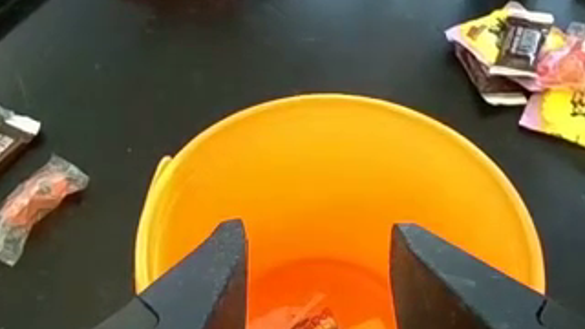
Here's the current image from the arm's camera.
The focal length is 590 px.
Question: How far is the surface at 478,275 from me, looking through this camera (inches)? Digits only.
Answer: 3.2

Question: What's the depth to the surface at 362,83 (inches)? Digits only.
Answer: 17.4

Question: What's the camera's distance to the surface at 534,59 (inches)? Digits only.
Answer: 16.7

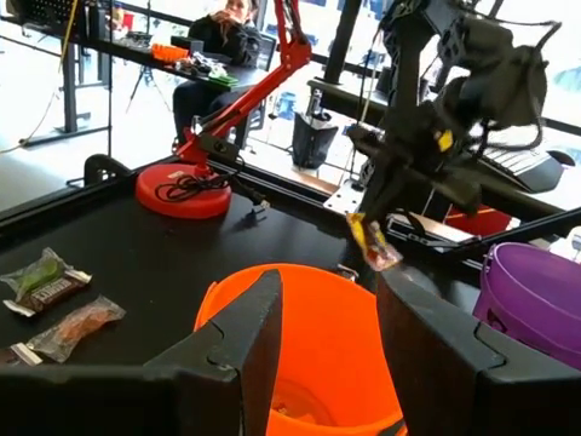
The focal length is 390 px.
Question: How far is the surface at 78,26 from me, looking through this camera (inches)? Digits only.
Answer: 80.8

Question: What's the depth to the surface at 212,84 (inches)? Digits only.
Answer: 75.9

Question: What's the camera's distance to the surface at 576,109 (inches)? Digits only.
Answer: 109.3

